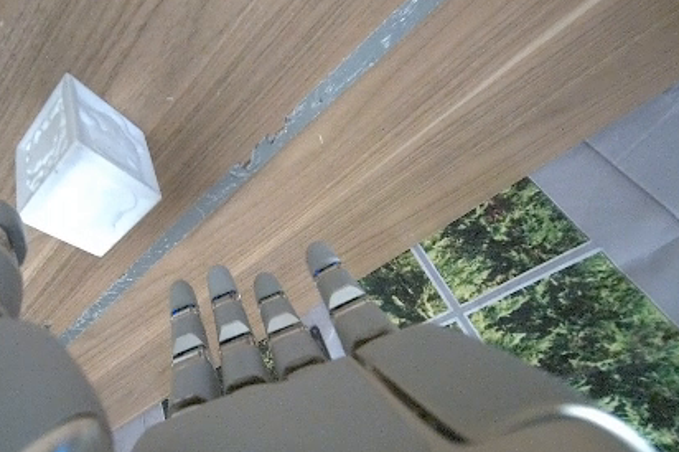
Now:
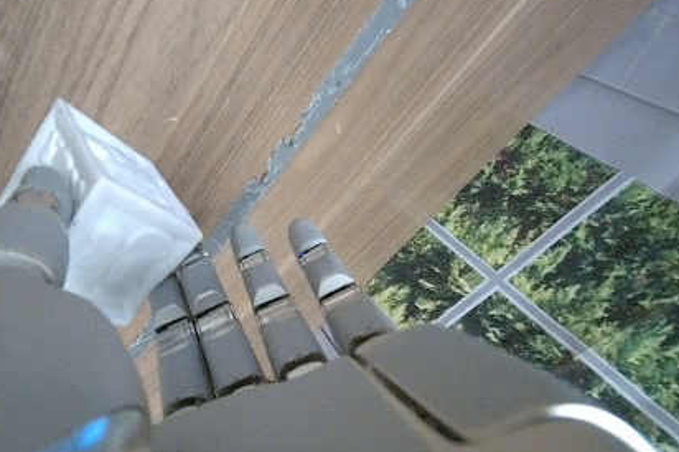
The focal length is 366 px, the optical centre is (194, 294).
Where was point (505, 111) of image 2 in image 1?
[499, 158]
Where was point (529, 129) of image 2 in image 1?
[525, 182]
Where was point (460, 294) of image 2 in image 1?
[423, 317]
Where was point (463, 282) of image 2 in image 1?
[429, 307]
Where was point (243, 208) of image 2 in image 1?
[226, 187]
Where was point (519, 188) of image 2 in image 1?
[501, 235]
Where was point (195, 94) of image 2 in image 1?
[190, 83]
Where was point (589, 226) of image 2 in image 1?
[549, 283]
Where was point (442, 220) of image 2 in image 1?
[427, 247]
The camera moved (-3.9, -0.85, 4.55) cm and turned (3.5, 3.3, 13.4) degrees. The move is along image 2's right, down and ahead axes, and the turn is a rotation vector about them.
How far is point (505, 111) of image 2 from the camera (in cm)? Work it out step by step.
Match in image 1: (499, 158)
Lens distortion: small, but non-square pixels can throw off triangulation
Depth by eye ≈ 31.6 cm
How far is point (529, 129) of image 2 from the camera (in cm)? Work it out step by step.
Match in image 1: (525, 182)
Lens distortion: small, but non-square pixels can throw off triangulation
Depth by eye ≈ 35.4 cm
